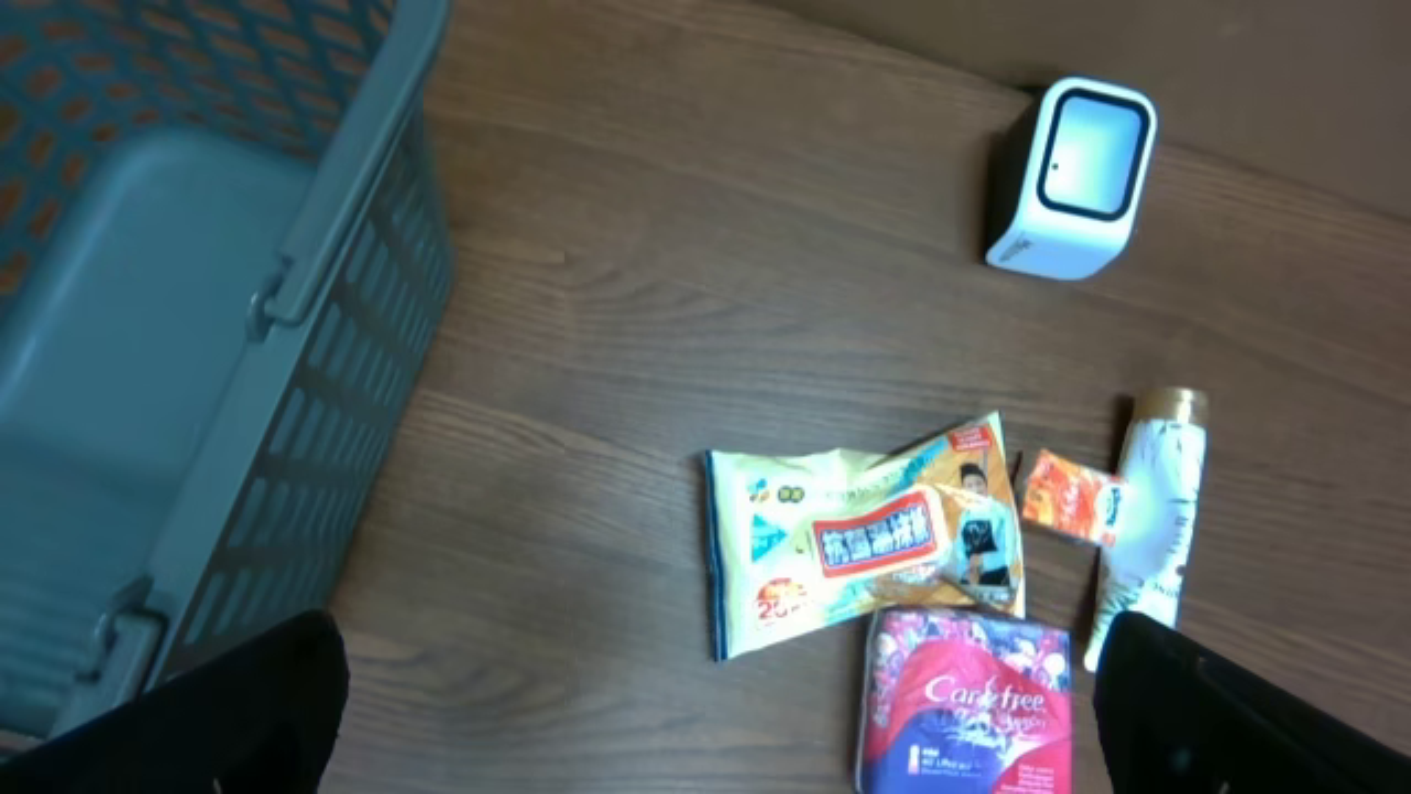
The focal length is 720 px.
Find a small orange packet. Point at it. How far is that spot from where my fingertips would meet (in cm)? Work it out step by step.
Where the fingertips would meet: pixel (702, 652), depth ≈ 9.5 cm
Small orange packet: pixel (1074, 495), depth ≈ 51.4 cm
Ahead = object depth − fingertip depth = 51.4 − 9.5 = 41.9 cm
Right of the fingertips ≈ 26.4 cm
Down from the fingertips ≈ 3.6 cm
Straight-line distance = √(ahead² + right² + down²) = √(41.9² + 26.4² + 3.6²) = 49.7 cm
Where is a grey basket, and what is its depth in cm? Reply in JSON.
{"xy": [228, 245], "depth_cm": 46.2}
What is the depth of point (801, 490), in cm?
48.6
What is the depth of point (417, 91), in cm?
22.9
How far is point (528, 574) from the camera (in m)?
0.476
